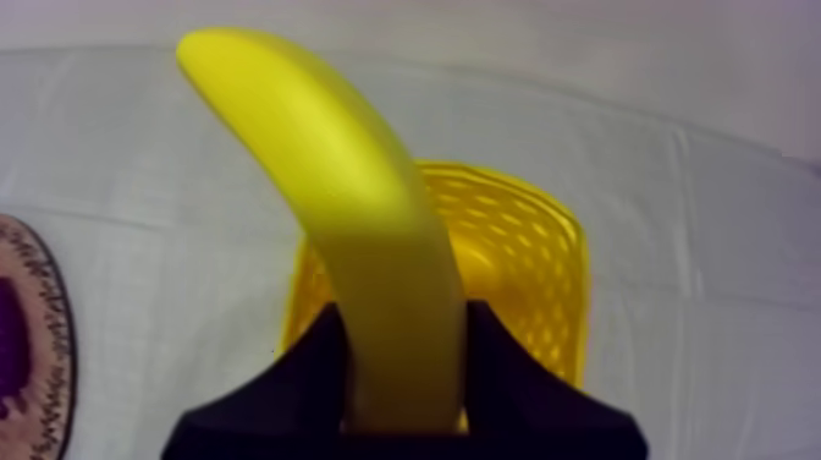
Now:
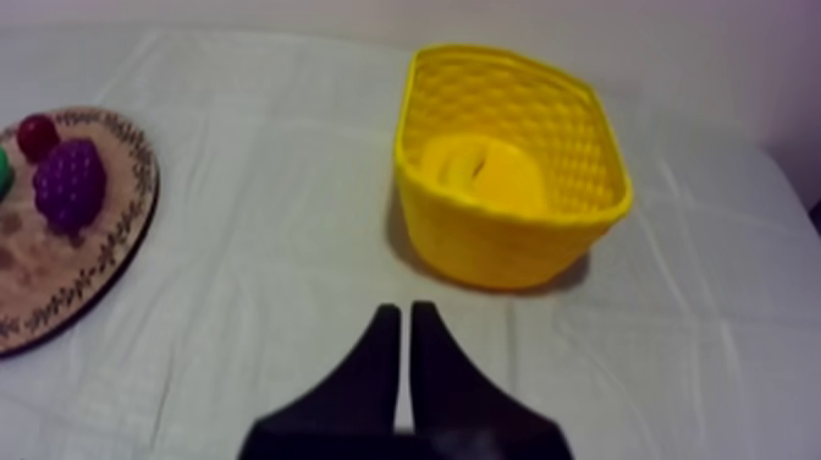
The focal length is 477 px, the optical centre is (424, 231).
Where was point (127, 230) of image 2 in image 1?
[58, 403]
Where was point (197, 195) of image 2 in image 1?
[110, 349]
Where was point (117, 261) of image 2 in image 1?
[58, 438]
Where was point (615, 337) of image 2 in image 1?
out of view
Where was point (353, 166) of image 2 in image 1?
[267, 301]
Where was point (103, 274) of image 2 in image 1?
[51, 451]
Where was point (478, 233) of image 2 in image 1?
out of view
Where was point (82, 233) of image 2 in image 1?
[23, 396]
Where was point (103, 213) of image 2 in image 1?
[32, 376]
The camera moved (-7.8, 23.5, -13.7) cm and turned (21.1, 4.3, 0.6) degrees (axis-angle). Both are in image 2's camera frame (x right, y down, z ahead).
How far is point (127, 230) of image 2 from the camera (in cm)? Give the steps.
Same point in image 1: (58, 403)
Lens distortion: too large to triangulate
Depth by eye ≈ 33.0 cm
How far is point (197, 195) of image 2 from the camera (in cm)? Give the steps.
Same point in image 1: (110, 349)
Lens distortion: too large to triangulate
Depth by eye ≈ 37.8 cm
